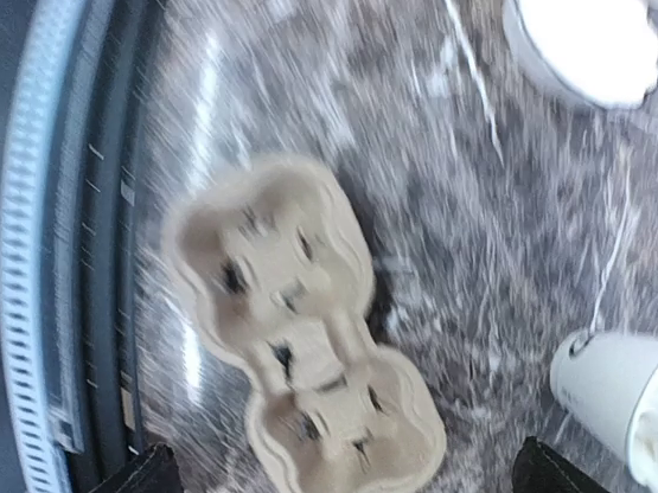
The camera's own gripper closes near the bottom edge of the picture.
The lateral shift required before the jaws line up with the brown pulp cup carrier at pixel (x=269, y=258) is 49 millimetres to the left.
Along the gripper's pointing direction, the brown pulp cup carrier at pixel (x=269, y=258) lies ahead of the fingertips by 166 millimetres.
